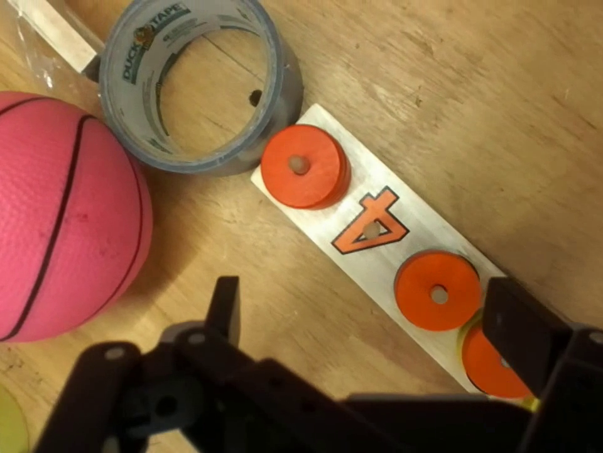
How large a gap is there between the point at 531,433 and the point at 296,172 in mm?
139

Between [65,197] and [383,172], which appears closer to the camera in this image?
[65,197]

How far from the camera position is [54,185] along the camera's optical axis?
0.603 feet

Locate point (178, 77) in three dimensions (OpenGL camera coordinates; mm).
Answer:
(-71, 86, -263)

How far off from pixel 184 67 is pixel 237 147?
85 millimetres

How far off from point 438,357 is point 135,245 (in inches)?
6.31

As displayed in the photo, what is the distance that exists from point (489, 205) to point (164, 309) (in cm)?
19.1

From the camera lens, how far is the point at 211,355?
10.7cm

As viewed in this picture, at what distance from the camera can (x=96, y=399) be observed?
9.0 cm

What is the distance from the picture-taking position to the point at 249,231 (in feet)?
0.858

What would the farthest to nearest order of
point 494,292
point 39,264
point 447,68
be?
1. point 447,68
2. point 39,264
3. point 494,292

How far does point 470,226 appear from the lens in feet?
0.785

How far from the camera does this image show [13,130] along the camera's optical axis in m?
0.182

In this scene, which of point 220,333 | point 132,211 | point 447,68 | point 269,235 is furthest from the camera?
point 269,235

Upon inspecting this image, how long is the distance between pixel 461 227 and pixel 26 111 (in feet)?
0.690

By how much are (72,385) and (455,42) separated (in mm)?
225

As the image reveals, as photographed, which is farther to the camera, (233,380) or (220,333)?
(220,333)

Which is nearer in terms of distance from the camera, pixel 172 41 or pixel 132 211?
pixel 132 211

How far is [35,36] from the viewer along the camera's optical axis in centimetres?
26.7

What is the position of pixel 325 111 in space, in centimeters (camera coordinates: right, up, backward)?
(1.2, 5.9, -23.7)

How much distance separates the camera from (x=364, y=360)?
0.254 meters

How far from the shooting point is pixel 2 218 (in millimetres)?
173

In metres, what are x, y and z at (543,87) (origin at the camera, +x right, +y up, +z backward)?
(0.116, 0.067, -0.229)
